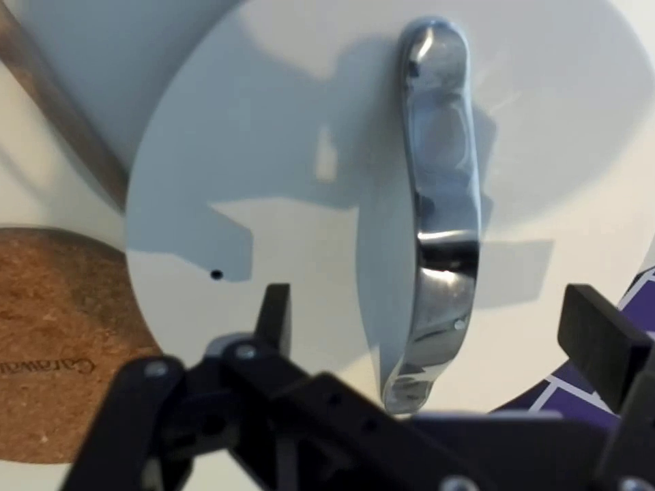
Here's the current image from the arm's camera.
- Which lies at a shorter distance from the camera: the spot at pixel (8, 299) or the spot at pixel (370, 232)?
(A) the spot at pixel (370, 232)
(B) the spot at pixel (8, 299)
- (A)
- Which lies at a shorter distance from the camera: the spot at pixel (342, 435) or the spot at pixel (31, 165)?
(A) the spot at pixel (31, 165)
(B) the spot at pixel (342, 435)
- (B)
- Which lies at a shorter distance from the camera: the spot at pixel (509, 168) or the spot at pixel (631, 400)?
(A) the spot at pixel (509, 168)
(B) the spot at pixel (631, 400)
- (B)
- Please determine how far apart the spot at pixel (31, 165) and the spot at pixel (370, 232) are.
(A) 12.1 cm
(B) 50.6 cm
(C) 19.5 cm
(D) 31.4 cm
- (C)
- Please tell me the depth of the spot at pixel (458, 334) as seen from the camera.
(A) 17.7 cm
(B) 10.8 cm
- (A)
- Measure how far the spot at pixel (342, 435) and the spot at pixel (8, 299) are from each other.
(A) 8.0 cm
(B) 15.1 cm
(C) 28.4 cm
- (C)
